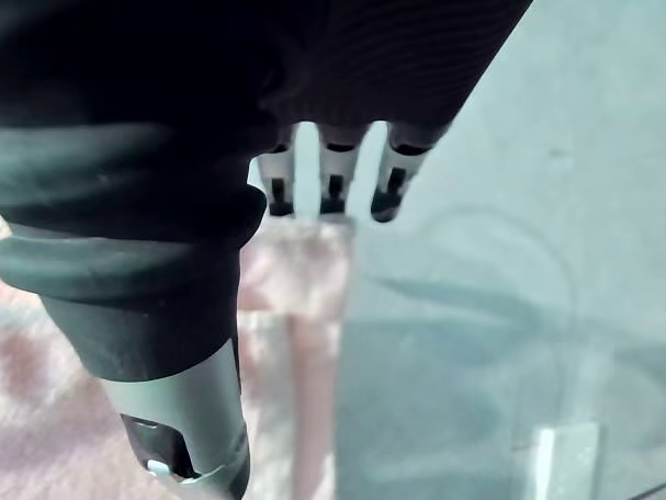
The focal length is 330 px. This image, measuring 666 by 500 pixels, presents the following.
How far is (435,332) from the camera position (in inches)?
9.73

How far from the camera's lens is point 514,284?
28.2 cm

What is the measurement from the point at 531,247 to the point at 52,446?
35.1 cm

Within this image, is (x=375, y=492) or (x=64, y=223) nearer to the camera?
(x=64, y=223)

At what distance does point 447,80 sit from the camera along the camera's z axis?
70mm

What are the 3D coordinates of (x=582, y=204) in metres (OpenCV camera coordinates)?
(0.235, -0.043, 0.319)

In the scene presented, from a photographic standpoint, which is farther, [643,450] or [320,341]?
[643,450]

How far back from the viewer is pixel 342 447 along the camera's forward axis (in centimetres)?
21.3

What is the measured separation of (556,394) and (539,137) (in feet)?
0.77

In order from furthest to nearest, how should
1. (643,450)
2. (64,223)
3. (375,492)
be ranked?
(643,450) > (375,492) > (64,223)

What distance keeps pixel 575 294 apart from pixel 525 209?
10.7 centimetres

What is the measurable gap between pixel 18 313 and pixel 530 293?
34.8cm

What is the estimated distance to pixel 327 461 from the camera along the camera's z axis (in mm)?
209

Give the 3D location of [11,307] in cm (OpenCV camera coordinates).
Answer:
(-14.4, 2.6, 14.1)

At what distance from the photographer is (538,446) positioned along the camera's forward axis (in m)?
0.30

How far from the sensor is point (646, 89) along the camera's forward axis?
368 mm

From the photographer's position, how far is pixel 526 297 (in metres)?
0.29

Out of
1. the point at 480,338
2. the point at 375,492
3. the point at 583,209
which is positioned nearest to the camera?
the point at 375,492

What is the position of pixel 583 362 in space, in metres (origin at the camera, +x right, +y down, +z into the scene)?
(0.246, 0.111, 0.324)

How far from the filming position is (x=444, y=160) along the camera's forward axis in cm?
24.8

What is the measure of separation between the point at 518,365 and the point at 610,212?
0.622ft

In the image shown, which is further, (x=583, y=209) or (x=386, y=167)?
(x=583, y=209)

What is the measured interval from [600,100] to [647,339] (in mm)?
271
